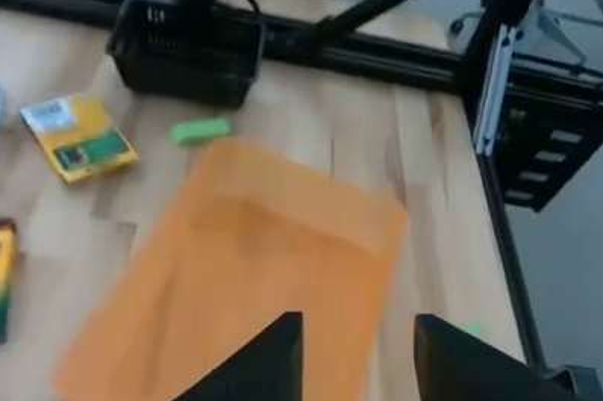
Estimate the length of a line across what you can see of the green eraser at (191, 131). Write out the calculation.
Real size ≈ 6.1 cm
Edge pixels: (171, 135), (229, 126)
Size in the image = √((229 − 171)² + (135 − 126)²) = 59 px
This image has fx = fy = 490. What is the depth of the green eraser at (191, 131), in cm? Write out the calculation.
Distance from the camera = focal length × real size ÷ size in the image = 490 × 6.1 ÷ 59 = 50.7 cm
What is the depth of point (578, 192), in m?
1.828
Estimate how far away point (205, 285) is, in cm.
42.2
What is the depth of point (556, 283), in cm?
155.7
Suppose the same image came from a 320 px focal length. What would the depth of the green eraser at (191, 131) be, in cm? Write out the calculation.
Distance from the camera = focal length × real size ÷ size in the image = 320 × 6.1 ÷ 59 = 33.1 cm
